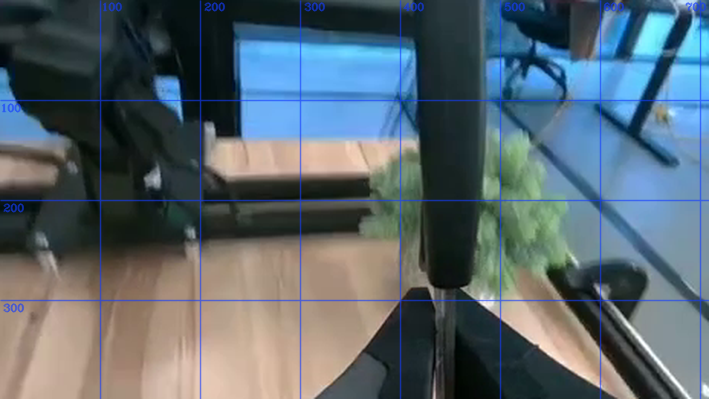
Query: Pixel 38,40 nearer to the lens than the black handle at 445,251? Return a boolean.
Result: False
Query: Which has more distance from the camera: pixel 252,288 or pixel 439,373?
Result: Pixel 252,288.
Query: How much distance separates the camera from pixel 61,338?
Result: 33.7 centimetres.
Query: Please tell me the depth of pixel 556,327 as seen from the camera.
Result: 38.1 centimetres.
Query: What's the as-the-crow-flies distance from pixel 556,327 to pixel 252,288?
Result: 24.3 centimetres.
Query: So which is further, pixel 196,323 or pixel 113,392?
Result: Pixel 196,323.
